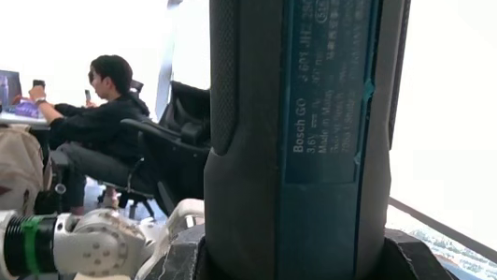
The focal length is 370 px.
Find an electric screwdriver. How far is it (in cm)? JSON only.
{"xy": [307, 42], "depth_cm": 5.7}
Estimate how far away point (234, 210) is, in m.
0.067
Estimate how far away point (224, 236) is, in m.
0.071
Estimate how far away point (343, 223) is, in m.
0.066
